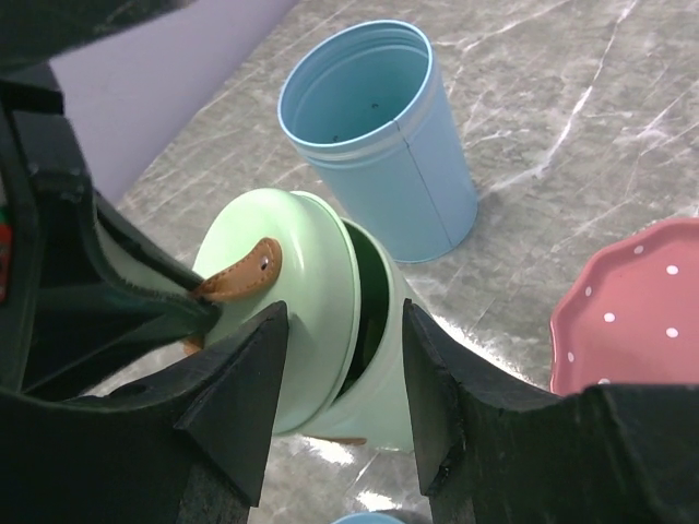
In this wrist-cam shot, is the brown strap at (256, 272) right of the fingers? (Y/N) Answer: N.
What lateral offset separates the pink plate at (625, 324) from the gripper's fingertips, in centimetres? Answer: Right: 18.0 cm.
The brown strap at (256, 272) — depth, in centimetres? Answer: 16.7 cm.
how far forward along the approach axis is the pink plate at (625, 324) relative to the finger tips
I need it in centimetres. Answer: 6.5 cm.
